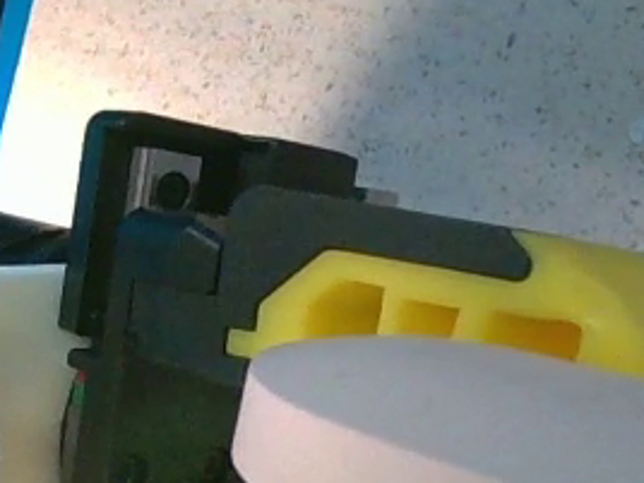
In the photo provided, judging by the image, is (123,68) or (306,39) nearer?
(306,39)

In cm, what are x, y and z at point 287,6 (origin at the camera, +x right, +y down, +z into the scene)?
(-1.5, -10.6, 43.2)

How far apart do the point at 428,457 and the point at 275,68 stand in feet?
1.26

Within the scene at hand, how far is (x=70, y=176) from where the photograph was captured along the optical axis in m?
0.57

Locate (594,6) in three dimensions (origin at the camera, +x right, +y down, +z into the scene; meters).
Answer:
(0.091, -0.078, 0.309)

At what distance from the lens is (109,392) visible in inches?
5.21

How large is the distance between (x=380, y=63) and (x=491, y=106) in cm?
6.3

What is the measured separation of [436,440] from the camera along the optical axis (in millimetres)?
65

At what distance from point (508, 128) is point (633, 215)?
0.06m

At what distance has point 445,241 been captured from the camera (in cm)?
10.7

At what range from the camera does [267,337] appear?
11.7 centimetres

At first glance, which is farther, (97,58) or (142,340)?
(97,58)

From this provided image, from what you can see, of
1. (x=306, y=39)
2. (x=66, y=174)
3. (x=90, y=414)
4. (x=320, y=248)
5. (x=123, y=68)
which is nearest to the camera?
(x=320, y=248)

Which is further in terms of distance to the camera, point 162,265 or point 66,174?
point 66,174

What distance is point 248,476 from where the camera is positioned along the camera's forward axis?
75mm

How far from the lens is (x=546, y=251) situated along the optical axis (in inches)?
4.03

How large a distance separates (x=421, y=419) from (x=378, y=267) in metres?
0.04

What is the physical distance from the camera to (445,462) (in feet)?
0.20

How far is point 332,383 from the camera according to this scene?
0.08 meters

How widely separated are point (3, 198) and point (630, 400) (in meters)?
0.61

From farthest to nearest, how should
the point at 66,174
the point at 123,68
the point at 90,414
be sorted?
the point at 66,174 > the point at 123,68 > the point at 90,414

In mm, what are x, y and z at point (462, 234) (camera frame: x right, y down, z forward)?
(16, -1, 106)

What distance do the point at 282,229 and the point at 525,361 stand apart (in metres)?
0.04
